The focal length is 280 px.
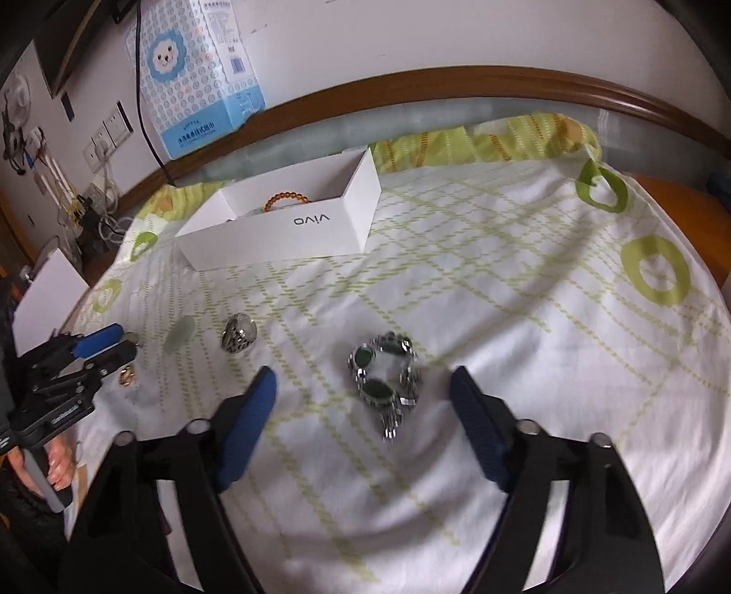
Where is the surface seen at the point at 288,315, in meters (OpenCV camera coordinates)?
(-0.048, 0.011, 0.178)

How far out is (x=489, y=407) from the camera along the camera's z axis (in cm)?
8.0

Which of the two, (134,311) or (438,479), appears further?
(134,311)

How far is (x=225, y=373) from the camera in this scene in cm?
16.0

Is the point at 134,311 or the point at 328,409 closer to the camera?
the point at 328,409

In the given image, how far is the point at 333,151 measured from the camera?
360 millimetres

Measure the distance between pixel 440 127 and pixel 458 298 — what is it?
27.1 cm

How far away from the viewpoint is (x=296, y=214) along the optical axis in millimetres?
182

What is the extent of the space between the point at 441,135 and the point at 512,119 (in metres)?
0.090

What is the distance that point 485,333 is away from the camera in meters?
0.130

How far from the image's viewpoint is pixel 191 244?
0.227 metres

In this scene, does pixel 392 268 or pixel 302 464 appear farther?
pixel 392 268

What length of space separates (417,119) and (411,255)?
241mm

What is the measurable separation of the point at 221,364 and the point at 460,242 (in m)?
0.180

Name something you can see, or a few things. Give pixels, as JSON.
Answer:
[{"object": "orange bead bracelet", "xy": [286, 200]}]

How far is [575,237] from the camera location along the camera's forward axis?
0.153 metres

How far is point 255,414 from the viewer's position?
8.8 centimetres

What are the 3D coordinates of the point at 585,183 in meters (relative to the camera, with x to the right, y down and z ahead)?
(0.209, -0.109, 0.185)
